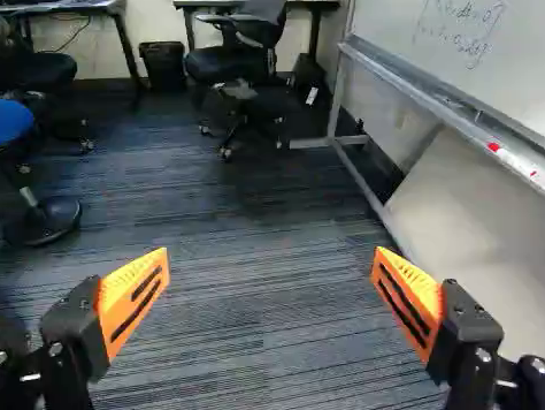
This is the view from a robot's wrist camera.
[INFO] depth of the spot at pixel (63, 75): 147.8 cm.
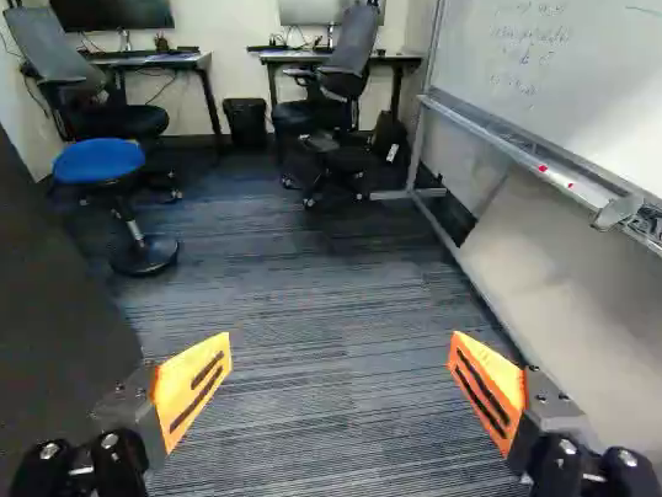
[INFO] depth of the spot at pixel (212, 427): 89.5 cm.
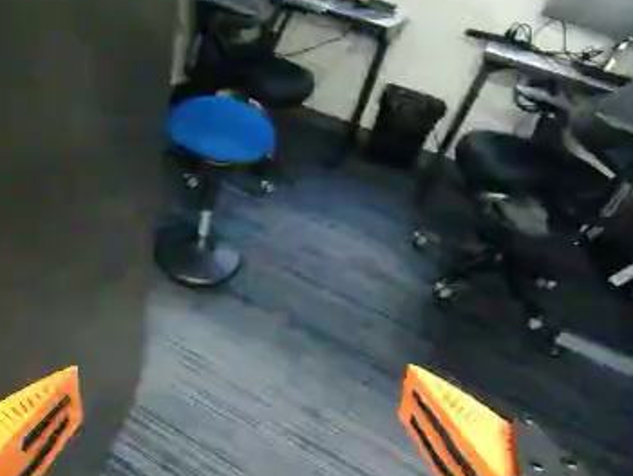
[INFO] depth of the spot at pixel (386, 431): 124.6 cm.
